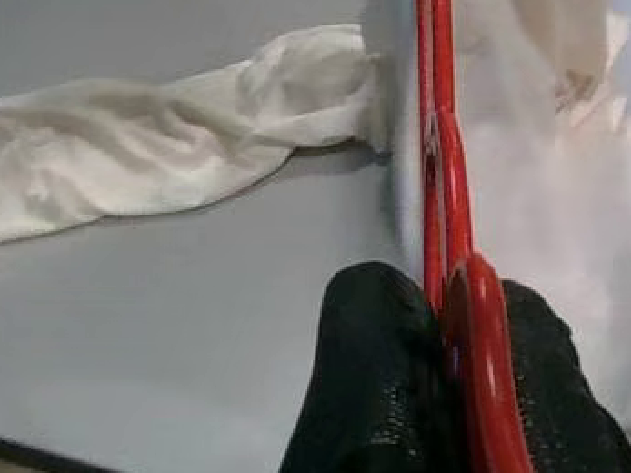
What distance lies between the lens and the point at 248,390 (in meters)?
0.265

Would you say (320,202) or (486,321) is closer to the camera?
(486,321)

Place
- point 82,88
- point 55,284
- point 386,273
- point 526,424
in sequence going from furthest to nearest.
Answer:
point 82,88
point 55,284
point 386,273
point 526,424

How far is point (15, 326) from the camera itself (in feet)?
1.027

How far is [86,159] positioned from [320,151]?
0.119m

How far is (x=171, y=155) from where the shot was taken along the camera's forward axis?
0.380 metres

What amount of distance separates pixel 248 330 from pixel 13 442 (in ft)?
0.302

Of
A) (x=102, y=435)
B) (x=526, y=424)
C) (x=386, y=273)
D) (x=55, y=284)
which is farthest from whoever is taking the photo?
(x=55, y=284)

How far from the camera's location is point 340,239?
324mm

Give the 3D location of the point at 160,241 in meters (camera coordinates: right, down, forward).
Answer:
(-0.070, 0.002, 0.343)

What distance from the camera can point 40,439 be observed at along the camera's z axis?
265 millimetres

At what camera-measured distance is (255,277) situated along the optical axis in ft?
1.029

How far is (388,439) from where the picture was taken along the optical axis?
62 mm

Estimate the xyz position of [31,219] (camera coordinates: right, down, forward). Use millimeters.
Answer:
(-134, -8, 362)

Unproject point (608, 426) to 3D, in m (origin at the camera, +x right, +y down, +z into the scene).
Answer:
(0.026, 0.017, 0.064)

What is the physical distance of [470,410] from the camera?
6.5 cm

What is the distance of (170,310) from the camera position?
306 millimetres

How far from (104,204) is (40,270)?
0.144 feet

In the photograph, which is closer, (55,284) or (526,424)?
(526,424)

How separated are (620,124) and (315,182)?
14.7 centimetres

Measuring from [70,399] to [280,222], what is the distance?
0.118 meters

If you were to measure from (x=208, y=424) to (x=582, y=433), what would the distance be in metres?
0.207

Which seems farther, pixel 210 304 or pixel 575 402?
pixel 210 304
